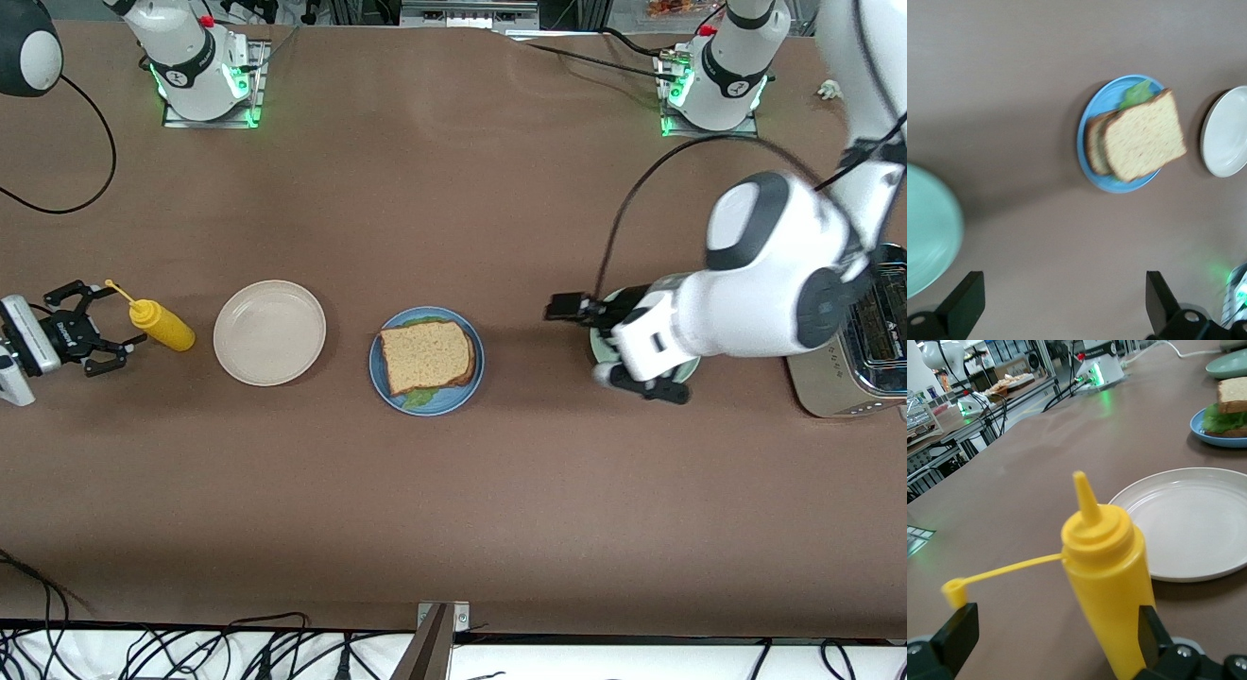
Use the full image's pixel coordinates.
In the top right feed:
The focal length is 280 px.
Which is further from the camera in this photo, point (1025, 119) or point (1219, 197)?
point (1219, 197)

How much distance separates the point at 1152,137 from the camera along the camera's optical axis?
44.0 cm

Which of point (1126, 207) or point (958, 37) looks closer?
point (958, 37)

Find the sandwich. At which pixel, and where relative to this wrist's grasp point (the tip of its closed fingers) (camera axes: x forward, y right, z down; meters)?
(1144, 135), offset (0.270, 0.114, -0.119)

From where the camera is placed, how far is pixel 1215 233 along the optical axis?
28.06 inches

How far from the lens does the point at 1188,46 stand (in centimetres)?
49.8

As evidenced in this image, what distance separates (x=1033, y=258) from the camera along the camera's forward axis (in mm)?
475

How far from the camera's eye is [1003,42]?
35.8 cm

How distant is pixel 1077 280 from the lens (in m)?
0.536

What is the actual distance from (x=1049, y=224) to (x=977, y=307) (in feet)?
1.081

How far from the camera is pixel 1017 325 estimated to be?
49.9 cm

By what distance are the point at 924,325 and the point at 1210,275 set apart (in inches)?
32.58

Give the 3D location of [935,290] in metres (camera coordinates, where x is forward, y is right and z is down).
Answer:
(0.410, -0.211, 0.180)

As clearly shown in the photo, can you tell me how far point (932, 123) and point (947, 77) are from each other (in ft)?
0.198

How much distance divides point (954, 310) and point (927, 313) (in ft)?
0.035

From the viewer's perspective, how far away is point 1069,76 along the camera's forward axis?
41.2cm

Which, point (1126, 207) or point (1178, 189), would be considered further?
point (1178, 189)

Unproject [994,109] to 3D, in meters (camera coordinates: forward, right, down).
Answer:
(0.377, -0.112, -0.082)
